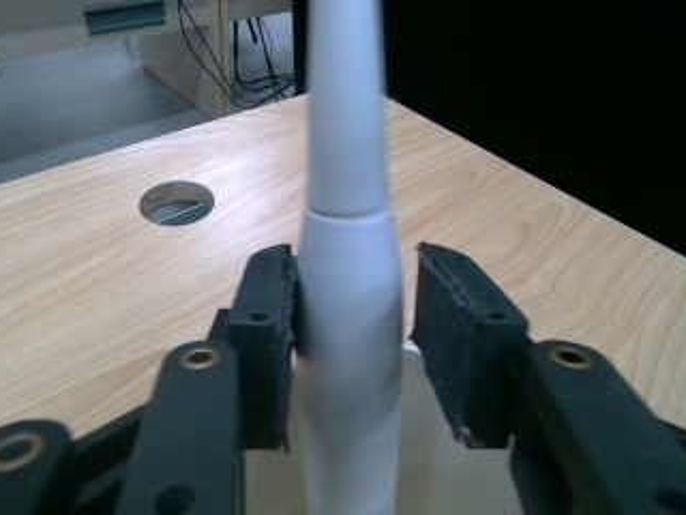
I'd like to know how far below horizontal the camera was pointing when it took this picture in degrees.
43 deg
